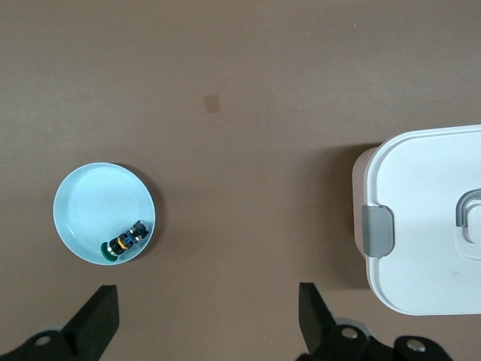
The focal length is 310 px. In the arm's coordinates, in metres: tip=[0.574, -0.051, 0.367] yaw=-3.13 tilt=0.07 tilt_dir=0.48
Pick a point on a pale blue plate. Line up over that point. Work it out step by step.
Pale blue plate: pixel (101, 198)
Spot straight below the gripper: (238, 183)
Error right in the image ≈ -0.247 m
Error up in the image ≈ -0.025 m
Image right, in the arm's axes = (cos(yaw), sin(yaw)) = (cos(-3.13), sin(-3.13)) = (-1.000, -0.012)
Image up, in the arm's axes = (-sin(yaw), cos(yaw)) = (0.012, -1.000)
Move = error right · image right + error up · image up = -0.247 · (-1.000, -0.012) + (-0.025) · (0.012, -1.000) = (0.247, 0.028) m
Goal = tip + move = (0.574, -0.051) + (0.247, 0.028) = (0.821, -0.023) m
Length of the move = √(0.247² + 0.028²) = 0.249 m
Lined up already (within 0.02 m)? 0.249 ≥ 0.02, so no
